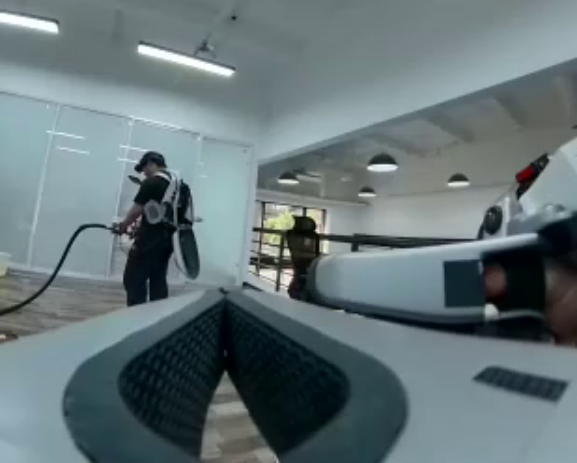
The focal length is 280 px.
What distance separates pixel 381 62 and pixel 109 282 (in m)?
4.27

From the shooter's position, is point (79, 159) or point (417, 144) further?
point (417, 144)

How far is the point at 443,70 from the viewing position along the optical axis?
2088 mm

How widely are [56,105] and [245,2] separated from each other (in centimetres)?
295.4

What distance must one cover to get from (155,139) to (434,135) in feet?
19.07

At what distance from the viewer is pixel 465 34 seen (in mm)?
1851

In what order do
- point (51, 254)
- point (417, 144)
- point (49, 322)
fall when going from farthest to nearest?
point (417, 144), point (51, 254), point (49, 322)

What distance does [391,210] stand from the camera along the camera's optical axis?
7157mm

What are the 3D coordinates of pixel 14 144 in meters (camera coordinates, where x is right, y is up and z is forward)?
(-3.559, 0.917, 2.485)

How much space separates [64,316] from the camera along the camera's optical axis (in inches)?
81.50

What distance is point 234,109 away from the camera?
427.2 cm

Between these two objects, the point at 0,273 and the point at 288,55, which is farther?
the point at 288,55

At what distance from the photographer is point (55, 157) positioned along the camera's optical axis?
2.84 meters

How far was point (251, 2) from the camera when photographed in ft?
8.72

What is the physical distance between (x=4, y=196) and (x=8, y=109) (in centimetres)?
122.7

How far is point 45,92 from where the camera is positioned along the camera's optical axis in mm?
2591

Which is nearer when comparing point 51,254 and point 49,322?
point 49,322

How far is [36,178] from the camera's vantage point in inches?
107.86

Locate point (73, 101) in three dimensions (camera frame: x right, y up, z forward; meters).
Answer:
(-2.929, 1.657, 2.848)

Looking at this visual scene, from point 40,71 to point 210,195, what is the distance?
125.15 inches

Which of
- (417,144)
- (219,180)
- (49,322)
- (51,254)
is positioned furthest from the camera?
(417,144)

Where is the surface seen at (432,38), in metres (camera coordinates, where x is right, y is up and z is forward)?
(1.393, 1.612, 2.095)

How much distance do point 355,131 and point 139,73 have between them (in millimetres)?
3215
